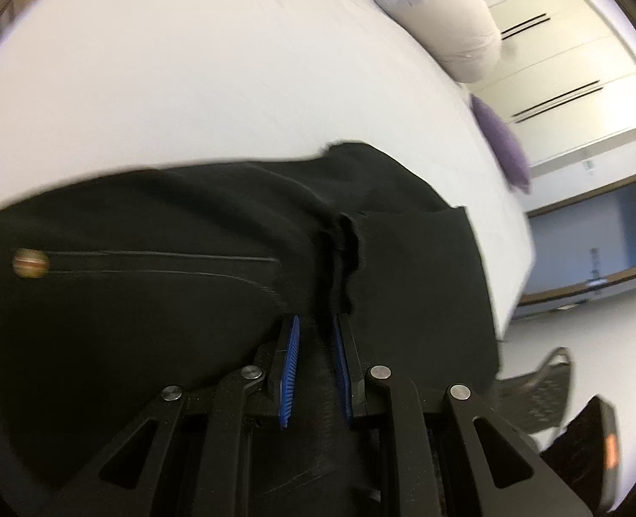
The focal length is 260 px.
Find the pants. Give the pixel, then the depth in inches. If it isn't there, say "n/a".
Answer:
(152, 321), 4 in
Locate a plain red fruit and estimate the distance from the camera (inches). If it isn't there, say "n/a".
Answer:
n/a
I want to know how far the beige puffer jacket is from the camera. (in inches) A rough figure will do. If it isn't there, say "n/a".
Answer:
n/a
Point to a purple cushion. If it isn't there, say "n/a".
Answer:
(500, 150)
